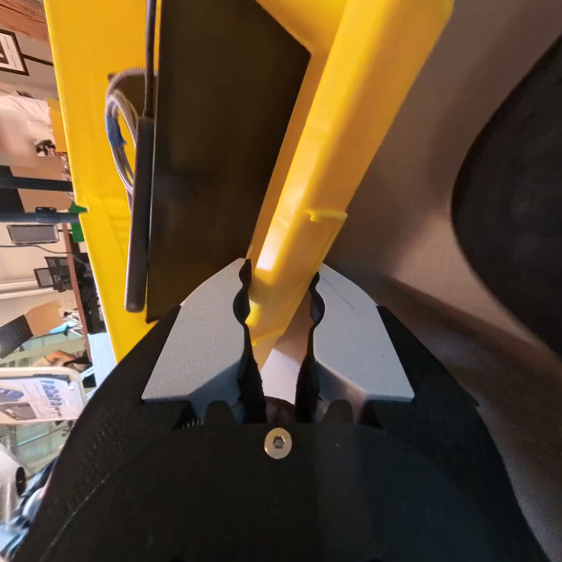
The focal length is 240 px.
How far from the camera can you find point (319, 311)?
0.098m

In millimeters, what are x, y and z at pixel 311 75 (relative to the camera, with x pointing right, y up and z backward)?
(17, 112, -128)

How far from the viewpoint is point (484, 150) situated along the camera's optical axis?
0.235 ft

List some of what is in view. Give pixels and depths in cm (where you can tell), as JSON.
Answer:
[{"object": "flat black slab", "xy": [225, 152], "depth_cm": 12.9}, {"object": "grey coiled cable", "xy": [118, 130]}, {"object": "yellow bin", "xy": [349, 137], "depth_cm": 7.6}]

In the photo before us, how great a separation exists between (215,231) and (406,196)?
10.8 centimetres

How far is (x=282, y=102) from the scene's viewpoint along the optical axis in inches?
5.23

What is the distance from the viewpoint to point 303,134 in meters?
0.081

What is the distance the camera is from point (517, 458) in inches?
3.44

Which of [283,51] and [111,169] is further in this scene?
[111,169]

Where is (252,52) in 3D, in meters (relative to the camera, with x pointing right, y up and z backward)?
(-0.013, 0.107, -0.111)

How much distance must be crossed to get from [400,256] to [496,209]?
0.043 metres

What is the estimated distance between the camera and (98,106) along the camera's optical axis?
0.766 feet

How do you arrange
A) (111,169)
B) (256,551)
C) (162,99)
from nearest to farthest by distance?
(256,551)
(162,99)
(111,169)

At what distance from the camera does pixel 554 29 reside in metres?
0.069

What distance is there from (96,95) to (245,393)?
313 millimetres

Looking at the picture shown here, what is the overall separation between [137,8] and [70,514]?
12.99 inches

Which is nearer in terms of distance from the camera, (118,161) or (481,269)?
(481,269)

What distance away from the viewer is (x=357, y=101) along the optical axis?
0.069 meters
